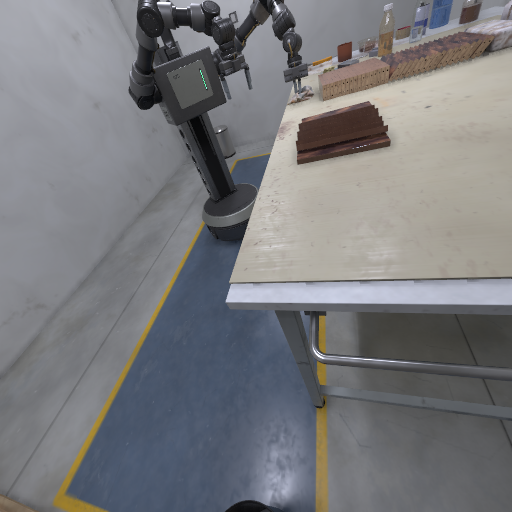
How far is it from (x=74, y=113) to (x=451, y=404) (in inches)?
126.44

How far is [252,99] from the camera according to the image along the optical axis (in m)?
3.02

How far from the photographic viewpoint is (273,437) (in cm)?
94.6

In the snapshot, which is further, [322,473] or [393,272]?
[322,473]

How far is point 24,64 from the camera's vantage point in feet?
5.90

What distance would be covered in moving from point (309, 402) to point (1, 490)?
150.3 centimetres

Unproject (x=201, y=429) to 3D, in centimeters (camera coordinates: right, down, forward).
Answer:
(-24.3, 77.4, 103.7)

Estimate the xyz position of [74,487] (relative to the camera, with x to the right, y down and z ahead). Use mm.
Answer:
(-794, 1013, 1017)

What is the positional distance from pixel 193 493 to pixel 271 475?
12.36 inches

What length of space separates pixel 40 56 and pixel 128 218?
1.45 metres

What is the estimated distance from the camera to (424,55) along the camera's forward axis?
0.92 m

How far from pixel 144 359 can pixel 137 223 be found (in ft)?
5.72

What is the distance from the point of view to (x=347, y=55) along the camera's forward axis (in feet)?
5.00

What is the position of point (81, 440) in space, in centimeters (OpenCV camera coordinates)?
(-86.2, 91.1, 114.7)

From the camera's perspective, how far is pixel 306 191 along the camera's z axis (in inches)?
22.76

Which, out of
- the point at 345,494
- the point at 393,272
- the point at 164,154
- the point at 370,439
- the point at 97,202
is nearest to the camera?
the point at 393,272

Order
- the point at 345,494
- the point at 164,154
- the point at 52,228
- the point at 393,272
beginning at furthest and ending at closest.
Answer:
the point at 164,154
the point at 52,228
the point at 345,494
the point at 393,272

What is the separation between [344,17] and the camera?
2.34 metres

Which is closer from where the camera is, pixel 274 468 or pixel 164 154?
pixel 274 468

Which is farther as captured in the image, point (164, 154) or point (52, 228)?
point (164, 154)

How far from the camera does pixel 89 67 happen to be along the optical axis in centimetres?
229.5

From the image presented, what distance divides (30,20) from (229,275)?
2.59 meters

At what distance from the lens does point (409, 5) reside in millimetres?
2210
